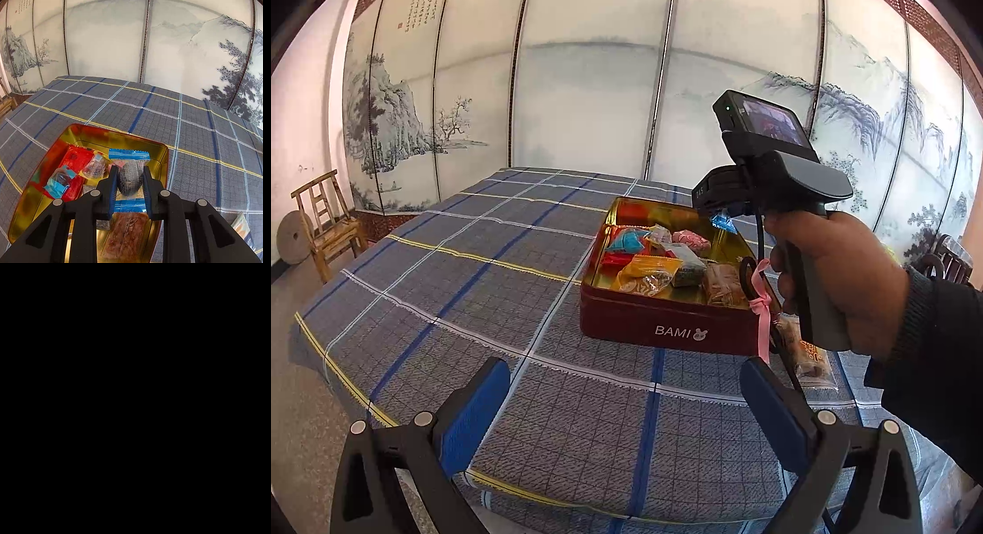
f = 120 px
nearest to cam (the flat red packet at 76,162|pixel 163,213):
pixel 163,213
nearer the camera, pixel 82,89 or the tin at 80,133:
tin at 80,133
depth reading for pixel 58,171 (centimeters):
15.0
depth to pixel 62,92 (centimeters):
39.8
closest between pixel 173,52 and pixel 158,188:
pixel 158,188
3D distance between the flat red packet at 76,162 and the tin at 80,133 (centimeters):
5.3
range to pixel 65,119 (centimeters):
28.9
